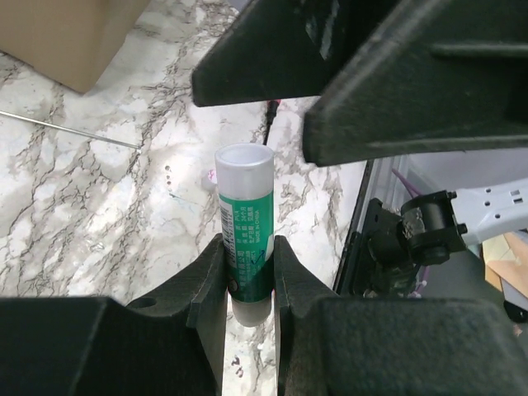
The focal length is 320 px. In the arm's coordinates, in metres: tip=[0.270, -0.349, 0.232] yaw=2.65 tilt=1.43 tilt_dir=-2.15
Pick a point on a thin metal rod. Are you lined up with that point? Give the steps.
Thin metal rod: at (2, 113)
Where the gripper would land, going straight down: (252, 242)
Error right in the picture ≈ -0.168 m
Error up in the picture ≈ 0.173 m
Picture right, in the arm's axes = (cos(yaw), sin(yaw)) = (cos(2.65), sin(2.65)) = (-0.882, 0.472)
Picture up, in the arm's axes = (-sin(yaw), cos(yaw)) = (-0.472, -0.882)
Move = error right · picture right + error up · picture up = -0.168 · (-0.882, 0.472) + 0.173 · (-0.472, -0.882) = (0.067, -0.232) m
Goal = tip + move = (0.270, -0.349) + (0.067, -0.232) = (0.337, -0.581) m
Distance to move = √(0.067² + (-0.232)²) = 0.241 m
Lined up (within 0.02 m)? 0.241 ≥ 0.02, so no
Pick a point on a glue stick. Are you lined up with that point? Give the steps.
Glue stick: at (244, 164)
Where the gripper would land, going straight down: (252, 242)
Error right in the picture ≈ -0.030 m
Error up in the picture ≈ 0.000 m
Picture right, in the arm's axes = (cos(yaw), sin(yaw)) = (cos(2.65), sin(2.65)) = (-0.882, 0.472)
Picture up, in the arm's axes = (-sin(yaw), cos(yaw)) = (-0.472, -0.882)
Move = error right · picture right + error up · picture up = -0.030 · (-0.882, 0.472) + 0.000 · (-0.472, -0.882) = (0.026, -0.014) m
Goal = tip + move = (0.270, -0.349) + (0.026, -0.014) = (0.296, -0.363) m
Distance to move = √(0.026² + (-0.014)²) = 0.030 m
Lined up (within 0.02 m)? 0.030 ≥ 0.02, so no
